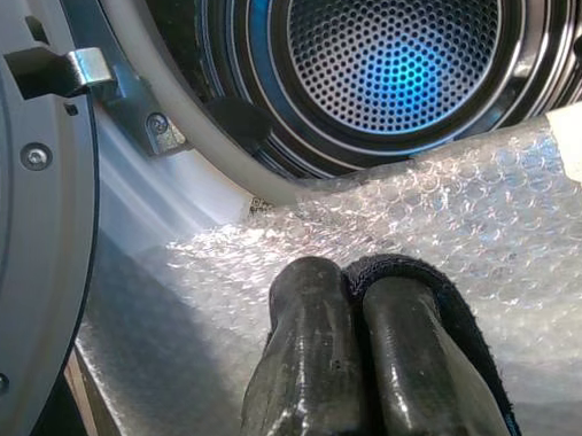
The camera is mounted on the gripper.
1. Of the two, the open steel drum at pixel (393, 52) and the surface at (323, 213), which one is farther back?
The open steel drum at pixel (393, 52)
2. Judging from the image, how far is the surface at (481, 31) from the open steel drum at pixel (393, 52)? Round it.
0.14 metres
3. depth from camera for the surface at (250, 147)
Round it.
0.25 metres
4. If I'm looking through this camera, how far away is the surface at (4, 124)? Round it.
0.19 metres
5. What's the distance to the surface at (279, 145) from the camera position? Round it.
0.81 metres
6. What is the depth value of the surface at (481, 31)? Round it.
0.74 metres
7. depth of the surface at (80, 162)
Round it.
0.21 metres
